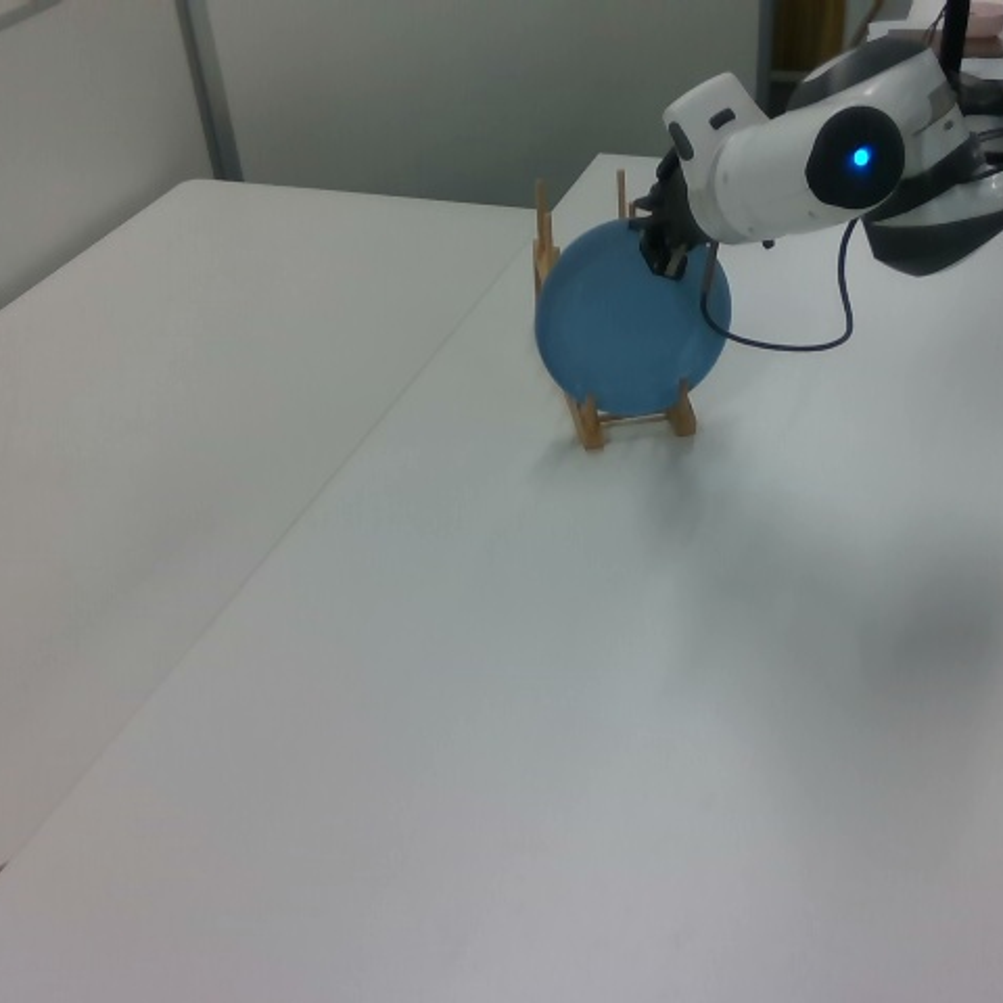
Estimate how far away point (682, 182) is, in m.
1.058
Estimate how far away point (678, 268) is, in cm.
113.5
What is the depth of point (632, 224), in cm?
120.4
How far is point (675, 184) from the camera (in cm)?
106.8
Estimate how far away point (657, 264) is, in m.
1.129
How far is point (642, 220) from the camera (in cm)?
118.3
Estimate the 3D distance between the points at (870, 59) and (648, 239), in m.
0.283
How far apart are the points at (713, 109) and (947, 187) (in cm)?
19.0
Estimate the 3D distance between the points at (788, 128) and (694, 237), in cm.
19.0
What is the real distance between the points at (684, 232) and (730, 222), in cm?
9.5
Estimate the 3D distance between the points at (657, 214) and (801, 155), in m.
0.265
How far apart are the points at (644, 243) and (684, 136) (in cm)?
17.2
